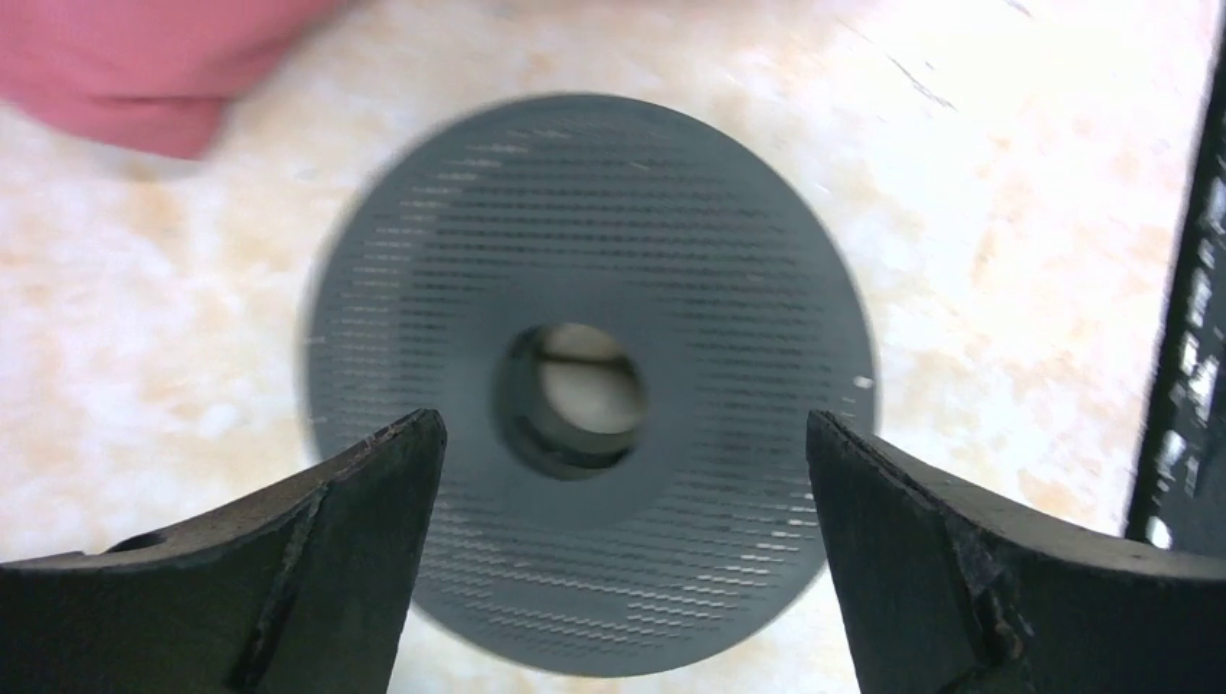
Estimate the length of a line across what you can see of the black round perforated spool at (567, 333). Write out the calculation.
Real span ≈ 19.6 cm
Edge pixels: (439, 133), (756, 629)
Span in the image = √((756 − 439)² + (629 − 133)²) = 589 px
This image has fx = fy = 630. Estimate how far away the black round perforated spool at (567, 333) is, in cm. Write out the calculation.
Depth = focal length × real span / span in the image = 630 × 19.6 / 589 = 21.0 cm
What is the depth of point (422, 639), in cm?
31.0
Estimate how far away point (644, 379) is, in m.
0.205
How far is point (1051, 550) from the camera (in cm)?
7.1
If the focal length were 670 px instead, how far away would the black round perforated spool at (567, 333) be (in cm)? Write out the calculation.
Depth = focal length × real span / span in the image = 670 × 19.6 / 589 = 22.3 cm
